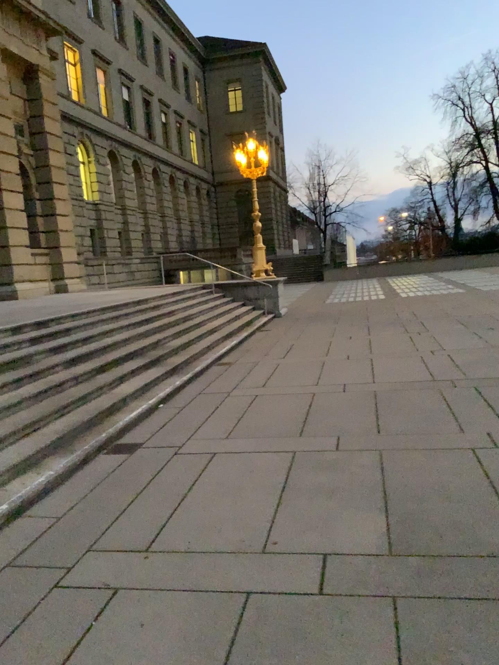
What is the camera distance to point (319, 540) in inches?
132

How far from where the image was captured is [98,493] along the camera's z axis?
433 cm

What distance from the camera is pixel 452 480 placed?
3.97m

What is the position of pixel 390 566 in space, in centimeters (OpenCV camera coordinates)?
(77, 131, 300)

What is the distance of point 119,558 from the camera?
3342 millimetres

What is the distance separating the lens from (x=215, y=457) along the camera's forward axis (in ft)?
16.1

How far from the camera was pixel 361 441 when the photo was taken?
194 inches

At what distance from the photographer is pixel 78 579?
3154 millimetres

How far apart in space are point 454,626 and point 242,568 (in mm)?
1152

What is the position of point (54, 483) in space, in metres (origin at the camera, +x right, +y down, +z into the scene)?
(-1.59, 1.30, 4.55)

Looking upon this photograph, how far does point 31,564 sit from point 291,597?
1642mm

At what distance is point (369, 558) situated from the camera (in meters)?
3.10

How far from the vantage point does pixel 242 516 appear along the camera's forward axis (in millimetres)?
3736

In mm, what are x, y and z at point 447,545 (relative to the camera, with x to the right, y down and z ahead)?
(1132, 1256, 3152)
